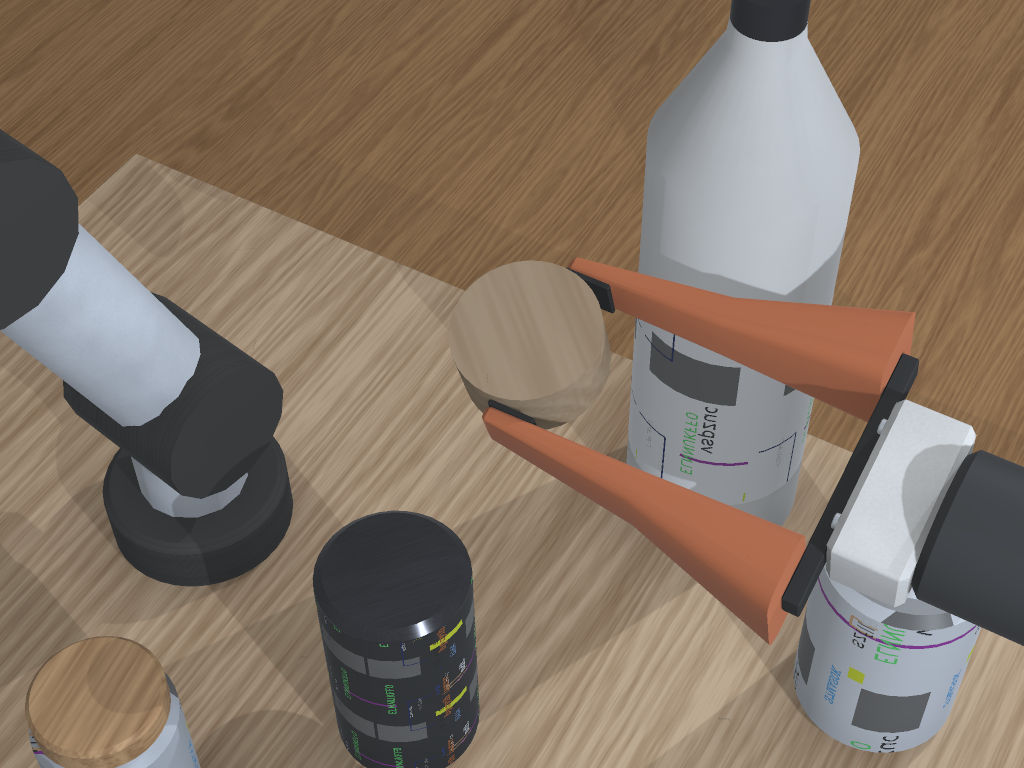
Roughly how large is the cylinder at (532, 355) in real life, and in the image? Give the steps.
Actual size ~ 5.6 cm
Edges: (506, 264), (553, 427)
Size in the image = sqrt((553 - 506)**2 + (427 - 264)**2) = 170 px
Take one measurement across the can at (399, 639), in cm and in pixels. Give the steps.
Actual size ~ 6.4 cm
Edges: (323, 644), (475, 636)
Size in the image = sqrt((475 - 323)**2 + (644 - 636)**2) = 152 px
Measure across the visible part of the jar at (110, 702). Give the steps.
Actual size ~ 6.2 cm
Edges: (25, 702), (179, 702)
Size in the image = 179 - 25 = 154 px
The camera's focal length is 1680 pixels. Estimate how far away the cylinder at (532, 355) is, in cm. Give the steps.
Depth = focal length * actual size / size in the image = 1680 * 5.6 / 170 = 55.3 cm
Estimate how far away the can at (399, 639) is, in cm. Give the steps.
Depth = focal length * actual size / size in the image = 1680 * 6.4 / 152 = 70.7 cm
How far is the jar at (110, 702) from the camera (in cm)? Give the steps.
Depth = focal length * actual size / size in the image = 1680 * 6.2 / 154 = 67.6 cm
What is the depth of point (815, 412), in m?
1.685
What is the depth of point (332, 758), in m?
0.771
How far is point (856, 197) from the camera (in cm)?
189.1
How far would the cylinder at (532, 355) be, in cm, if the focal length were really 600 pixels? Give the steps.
Depth = focal length * actual size / size in the image = 600 * 5.6 / 170 = 19.8 cm
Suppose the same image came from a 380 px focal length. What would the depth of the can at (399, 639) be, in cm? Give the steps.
Depth = focal length * actual size / size in the image = 380 * 6.4 / 152 = 16.0 cm
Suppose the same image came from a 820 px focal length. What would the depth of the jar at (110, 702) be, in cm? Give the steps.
Depth = focal length * actual size / size in the image = 820 * 6.2 / 154 = 33.0 cm
